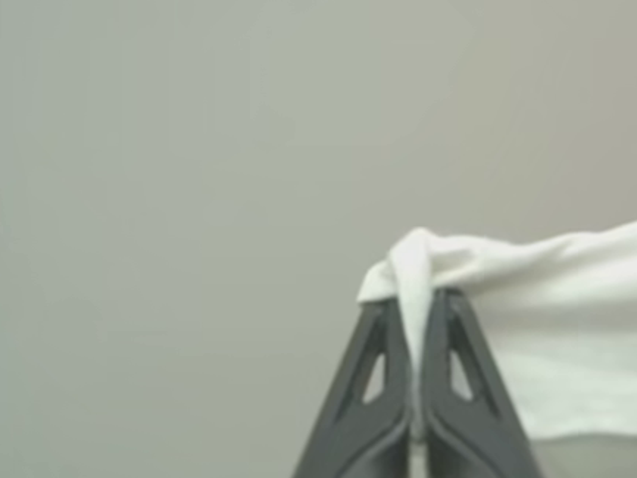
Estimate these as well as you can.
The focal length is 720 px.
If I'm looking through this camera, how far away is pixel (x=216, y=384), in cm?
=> About 50.7 cm.
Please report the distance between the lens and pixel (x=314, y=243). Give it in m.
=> The depth is 0.473 m.
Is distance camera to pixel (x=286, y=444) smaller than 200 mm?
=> no
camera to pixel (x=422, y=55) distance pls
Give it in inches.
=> Around 17.2 in.
